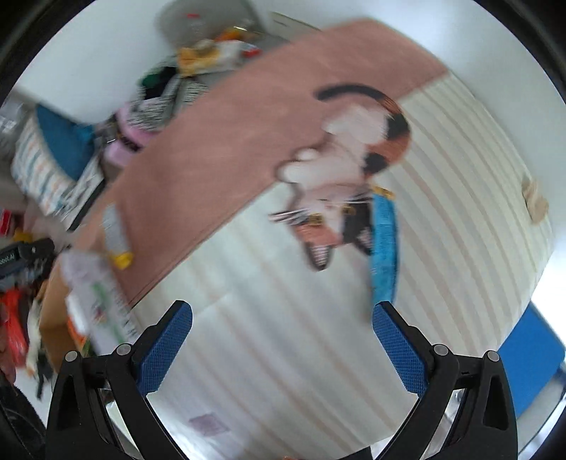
Pixel <345, 109> appears at a camera distance of 28 centimetres.
Taking depth into account, pixel <376, 356> and pixel <409, 286> are 11 centimetres apart.
The distance between the lens and pixel <170, 102> is 70 centimetres.
Comparing how far pixel <155, 244> and pixel <409, 286> are from the camera, the farther is pixel <155, 244>.
Pixel <392, 255> has a depth from the camera of 24 centimetres.
